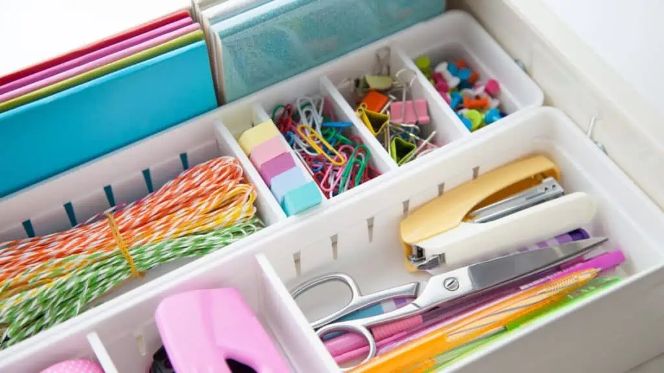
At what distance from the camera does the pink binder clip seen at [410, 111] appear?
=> Roughly 82.6 cm
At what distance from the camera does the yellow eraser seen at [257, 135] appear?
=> Roughly 78.9 cm
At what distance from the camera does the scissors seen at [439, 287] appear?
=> Roughly 75.0 cm
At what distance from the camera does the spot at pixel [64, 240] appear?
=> Roughly 75.5 cm
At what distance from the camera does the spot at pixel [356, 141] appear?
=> Roughly 80.9 cm
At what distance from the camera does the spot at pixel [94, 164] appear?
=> Roughly 77.1 cm
